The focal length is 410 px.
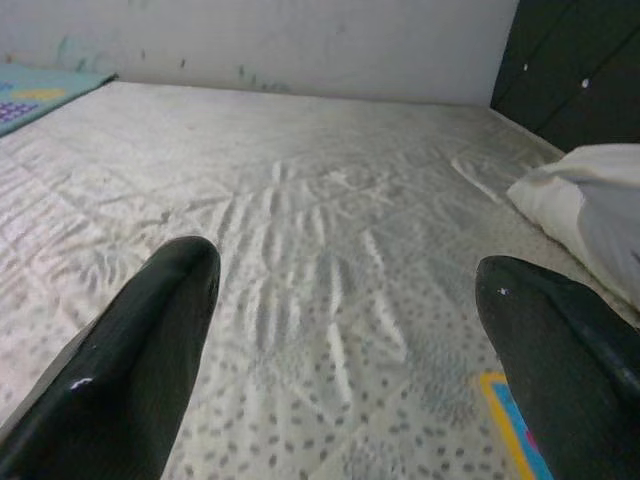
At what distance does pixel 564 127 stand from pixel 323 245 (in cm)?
80.6

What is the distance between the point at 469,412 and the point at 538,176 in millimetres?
464

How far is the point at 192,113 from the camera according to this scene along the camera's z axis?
104.7cm

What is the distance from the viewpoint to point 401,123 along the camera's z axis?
1.130 meters

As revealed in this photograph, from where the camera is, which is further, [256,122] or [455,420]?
[256,122]

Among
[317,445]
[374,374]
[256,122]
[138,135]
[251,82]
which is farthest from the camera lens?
[251,82]

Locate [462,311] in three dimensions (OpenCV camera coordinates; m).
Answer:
(0.159, 0.084, 0.465)

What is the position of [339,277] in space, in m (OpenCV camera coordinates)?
(0.020, 0.048, 0.498)

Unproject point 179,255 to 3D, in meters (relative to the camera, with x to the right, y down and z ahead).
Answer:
(-0.030, 0.004, 0.086)

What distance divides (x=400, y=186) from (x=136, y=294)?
71.8cm

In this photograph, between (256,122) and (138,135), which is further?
(256,122)

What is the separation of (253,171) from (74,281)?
14.94 inches

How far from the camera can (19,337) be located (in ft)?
1.243

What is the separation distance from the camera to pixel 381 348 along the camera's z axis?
1.326ft

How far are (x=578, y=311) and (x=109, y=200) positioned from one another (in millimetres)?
666

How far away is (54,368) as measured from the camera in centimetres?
6.0

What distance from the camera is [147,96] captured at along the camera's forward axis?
116.4cm

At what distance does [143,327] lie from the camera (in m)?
0.065

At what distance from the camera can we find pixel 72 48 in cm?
126.9

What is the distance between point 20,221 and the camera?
55.2 centimetres

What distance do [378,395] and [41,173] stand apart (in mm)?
662

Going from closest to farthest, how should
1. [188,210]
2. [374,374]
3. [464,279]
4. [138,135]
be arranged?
1. [374,374]
2. [464,279]
3. [188,210]
4. [138,135]

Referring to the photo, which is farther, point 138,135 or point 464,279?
point 138,135
